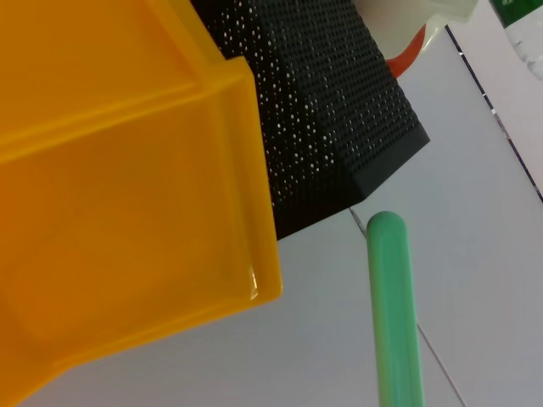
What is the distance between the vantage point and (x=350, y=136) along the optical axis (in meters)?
0.176

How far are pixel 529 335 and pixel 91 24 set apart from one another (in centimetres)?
68.8

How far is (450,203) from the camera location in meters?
0.650

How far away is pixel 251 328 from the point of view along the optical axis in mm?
409

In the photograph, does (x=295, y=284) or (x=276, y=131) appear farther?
(x=295, y=284)

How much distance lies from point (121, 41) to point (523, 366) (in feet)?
2.148

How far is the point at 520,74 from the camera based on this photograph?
2.511 ft

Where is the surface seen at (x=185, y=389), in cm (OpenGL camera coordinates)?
(-6.4, -12.9, -36.0)

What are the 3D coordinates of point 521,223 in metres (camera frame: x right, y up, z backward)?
(0.351, -0.027, -0.747)

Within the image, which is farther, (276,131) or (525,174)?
(525,174)

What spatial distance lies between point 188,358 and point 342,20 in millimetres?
263

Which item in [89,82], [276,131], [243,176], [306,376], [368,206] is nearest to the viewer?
[89,82]

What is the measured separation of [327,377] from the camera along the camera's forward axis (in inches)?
17.36

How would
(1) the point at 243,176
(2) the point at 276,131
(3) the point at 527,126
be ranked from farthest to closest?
(3) the point at 527,126
(2) the point at 276,131
(1) the point at 243,176

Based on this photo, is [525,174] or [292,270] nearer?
[292,270]

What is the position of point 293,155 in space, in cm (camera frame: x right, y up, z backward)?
(0.5, 1.6, -17.1)

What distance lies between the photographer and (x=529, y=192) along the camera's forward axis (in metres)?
0.794

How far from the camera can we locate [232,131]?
0.449 ft

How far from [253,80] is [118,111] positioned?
3.7 centimetres

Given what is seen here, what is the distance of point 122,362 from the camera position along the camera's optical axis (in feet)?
1.128

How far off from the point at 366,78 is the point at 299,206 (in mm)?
60

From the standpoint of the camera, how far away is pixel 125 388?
33.9 cm

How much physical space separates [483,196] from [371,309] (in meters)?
0.299
